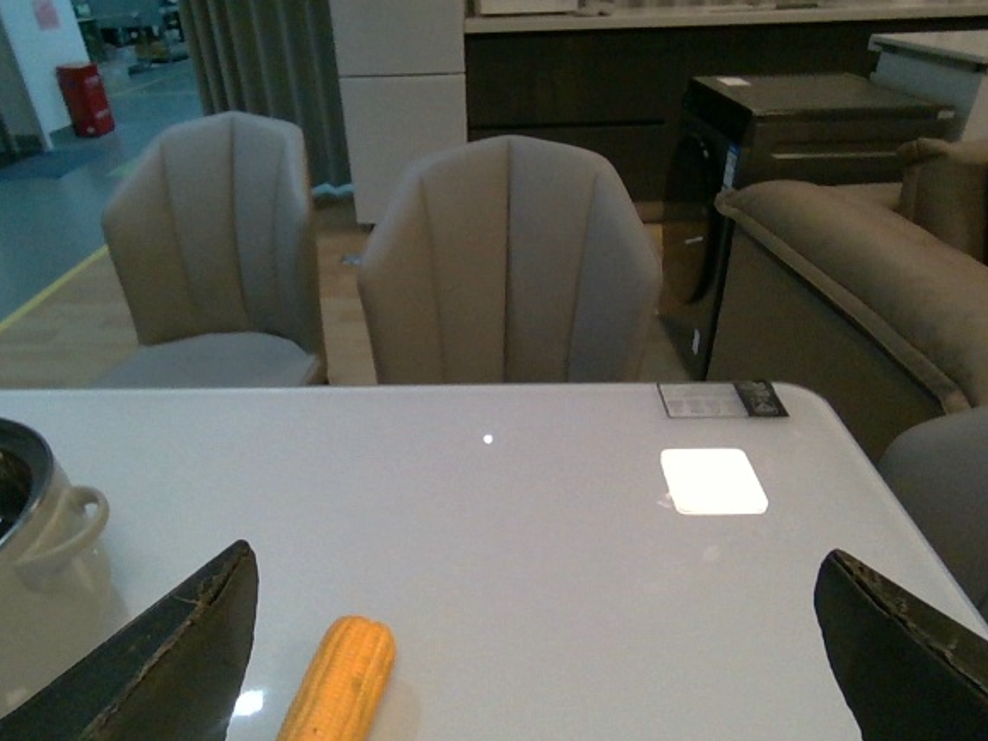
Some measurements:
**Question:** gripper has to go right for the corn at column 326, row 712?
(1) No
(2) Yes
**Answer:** (1)

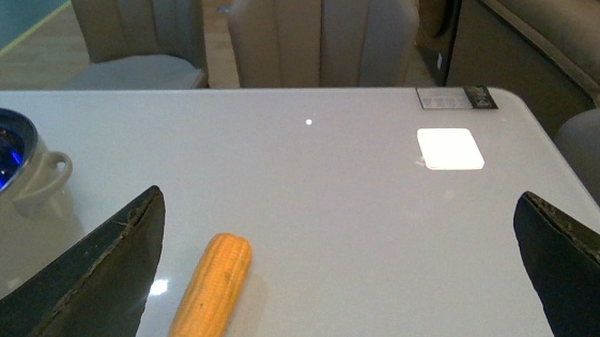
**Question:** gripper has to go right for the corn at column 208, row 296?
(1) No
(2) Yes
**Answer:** (1)

